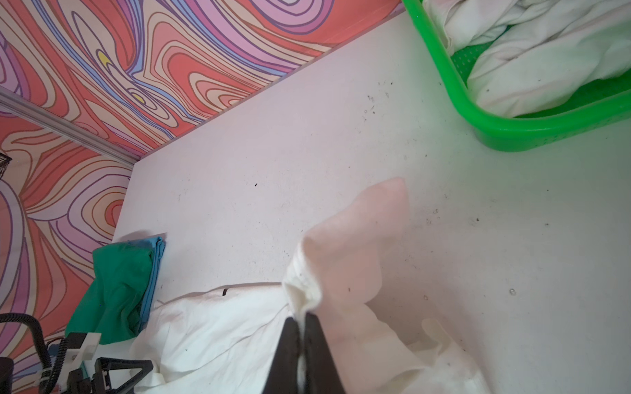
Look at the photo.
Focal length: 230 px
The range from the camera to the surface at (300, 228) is 376 mm.
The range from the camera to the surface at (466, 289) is 258 mm.
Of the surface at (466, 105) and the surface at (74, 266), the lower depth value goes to the surface at (466, 105).
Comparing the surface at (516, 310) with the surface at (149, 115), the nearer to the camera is the surface at (516, 310).
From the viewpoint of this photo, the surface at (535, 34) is 280 mm away.
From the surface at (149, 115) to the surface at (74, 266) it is 466 mm.
